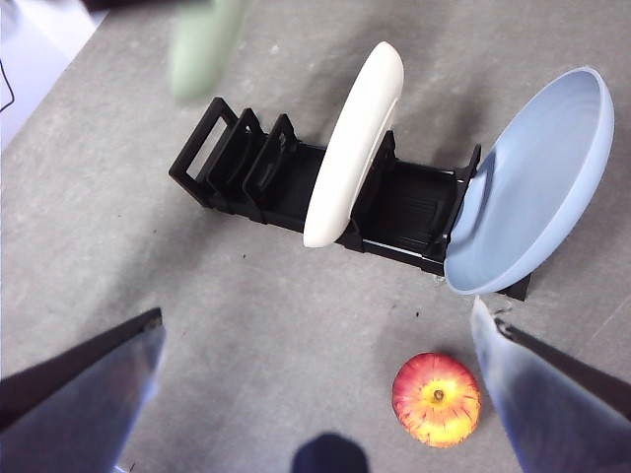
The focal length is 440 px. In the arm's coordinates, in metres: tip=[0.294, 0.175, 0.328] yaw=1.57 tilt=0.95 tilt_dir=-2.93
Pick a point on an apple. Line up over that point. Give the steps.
Apple: pixel (437, 404)
Going straight down, the gripper lands at: (415, 445)
Error right in the picture ~ 0.024 m
Error up in the picture ~ 0.021 m
Picture right, in the arm's axes = (cos(yaw), sin(yaw)) = (cos(1.57), sin(1.57)) = (0.001, 1.000)
Picture up, in the arm's axes = (-sin(yaw), cos(yaw)) = (-1.000, 0.001)
Move = error right * picture right + error up * picture up = 0.024 * (0.001, 1.000) + 0.021 * (-1.000, 0.001) = (-0.021, 0.024) m
Target = tip + move = (0.294, 0.175) + (-0.021, 0.024) = (0.273, 0.199) m
Distance to move = sqrt((-0.021)**2 + 0.024**2) = 0.032 m
Lined up before the move (within 0.02 m)? 0.032 >= 0.02, so no
